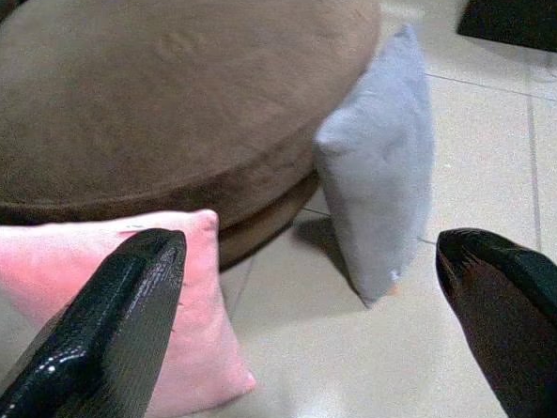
[request] How far is it from point (195, 303) over to the pale grey fabric pillow at (379, 176)? A rough figure will do.
[reply] That's roughly 28 cm.
[request] Could you work out the distance between point (303, 42) and point (427, 413)? A rough figure will do.
[reply] I'd say 60 cm.
[request] What depth would a depth sensor at the camera report for the pale grey fabric pillow at (379, 176)? A rough figure will do.
[reply] The camera is 50 cm from the pale grey fabric pillow at (379, 176).
